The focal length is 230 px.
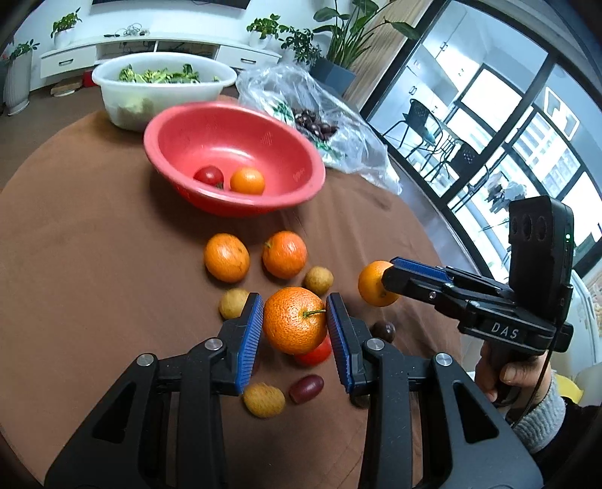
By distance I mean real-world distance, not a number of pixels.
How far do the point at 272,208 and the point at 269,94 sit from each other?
8.84 inches

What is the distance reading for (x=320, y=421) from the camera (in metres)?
0.142

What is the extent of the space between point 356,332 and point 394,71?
113.23 inches

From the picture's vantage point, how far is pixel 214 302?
17.1 centimetres

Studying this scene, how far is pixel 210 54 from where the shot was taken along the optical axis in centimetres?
135.9

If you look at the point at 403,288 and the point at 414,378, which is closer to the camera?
the point at 414,378

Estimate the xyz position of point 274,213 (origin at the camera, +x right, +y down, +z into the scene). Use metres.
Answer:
(-0.022, -0.032, 0.258)

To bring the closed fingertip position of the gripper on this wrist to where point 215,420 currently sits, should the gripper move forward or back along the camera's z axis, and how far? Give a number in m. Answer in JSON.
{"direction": "back", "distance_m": 0.084}

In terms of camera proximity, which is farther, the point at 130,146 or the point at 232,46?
the point at 232,46

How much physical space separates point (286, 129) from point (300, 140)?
29mm

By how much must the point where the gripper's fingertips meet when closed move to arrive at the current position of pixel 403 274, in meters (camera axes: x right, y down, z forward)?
(0.077, -0.011, 0.020)

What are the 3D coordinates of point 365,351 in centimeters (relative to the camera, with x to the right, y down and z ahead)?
(2.6, 4.0, 7.6)

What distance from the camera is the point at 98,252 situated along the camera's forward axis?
14.5cm

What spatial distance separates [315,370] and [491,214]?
10.304 feet

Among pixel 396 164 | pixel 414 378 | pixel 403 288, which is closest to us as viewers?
pixel 414 378

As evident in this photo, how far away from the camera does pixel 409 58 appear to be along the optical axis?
176.9cm

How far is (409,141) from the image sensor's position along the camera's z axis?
8.593ft

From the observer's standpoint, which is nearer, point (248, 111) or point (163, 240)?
point (163, 240)

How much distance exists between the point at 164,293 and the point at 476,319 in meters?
0.212

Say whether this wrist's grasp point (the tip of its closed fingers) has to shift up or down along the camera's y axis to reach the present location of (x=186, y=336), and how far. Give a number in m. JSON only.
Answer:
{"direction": "down", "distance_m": 0.034}

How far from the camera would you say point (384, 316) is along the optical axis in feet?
0.766

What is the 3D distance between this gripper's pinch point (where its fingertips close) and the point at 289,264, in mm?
60

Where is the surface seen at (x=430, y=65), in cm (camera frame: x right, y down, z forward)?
(177.4, -227.5, 195.9)

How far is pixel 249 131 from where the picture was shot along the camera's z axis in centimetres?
28.7

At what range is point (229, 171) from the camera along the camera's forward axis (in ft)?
0.883

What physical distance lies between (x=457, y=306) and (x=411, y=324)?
0.491 feet

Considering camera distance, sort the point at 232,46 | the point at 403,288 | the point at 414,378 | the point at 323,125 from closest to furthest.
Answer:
the point at 414,378
the point at 403,288
the point at 323,125
the point at 232,46
